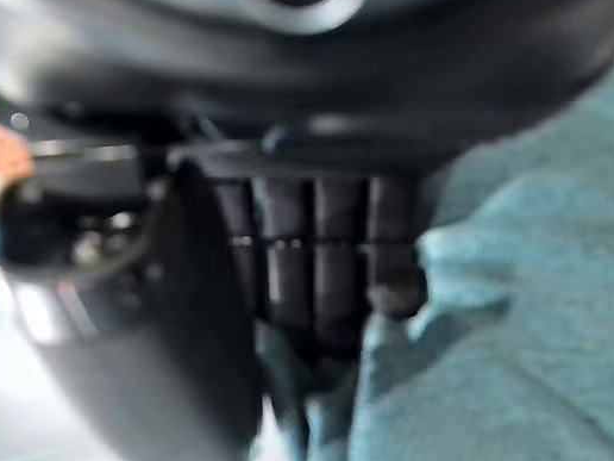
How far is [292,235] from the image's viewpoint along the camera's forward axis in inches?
4.84

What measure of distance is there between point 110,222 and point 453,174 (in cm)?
10.7

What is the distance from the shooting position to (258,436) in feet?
0.35

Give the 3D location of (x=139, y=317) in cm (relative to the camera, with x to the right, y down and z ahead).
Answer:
(-2.9, 1.5, 6.5)

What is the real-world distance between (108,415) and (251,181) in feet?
0.25

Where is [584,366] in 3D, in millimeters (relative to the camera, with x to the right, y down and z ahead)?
(82, 40, 99)

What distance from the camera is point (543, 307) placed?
0.11m

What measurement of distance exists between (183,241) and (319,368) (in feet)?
0.24

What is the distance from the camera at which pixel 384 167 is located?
3.36 inches

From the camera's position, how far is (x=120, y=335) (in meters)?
0.07

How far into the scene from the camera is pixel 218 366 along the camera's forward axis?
0.269 ft

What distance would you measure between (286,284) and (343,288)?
2.0cm

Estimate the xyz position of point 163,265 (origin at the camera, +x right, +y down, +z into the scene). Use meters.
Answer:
(-0.025, 0.006, 0.065)

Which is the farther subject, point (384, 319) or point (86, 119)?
point (384, 319)

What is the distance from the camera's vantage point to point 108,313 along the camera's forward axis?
6.2 centimetres

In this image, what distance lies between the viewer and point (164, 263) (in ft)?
0.21

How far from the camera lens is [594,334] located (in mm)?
102

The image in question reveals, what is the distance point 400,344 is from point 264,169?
7.1cm

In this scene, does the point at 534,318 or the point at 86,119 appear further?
the point at 534,318

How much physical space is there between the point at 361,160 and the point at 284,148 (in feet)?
0.06

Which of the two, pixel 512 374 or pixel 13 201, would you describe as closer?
pixel 13 201
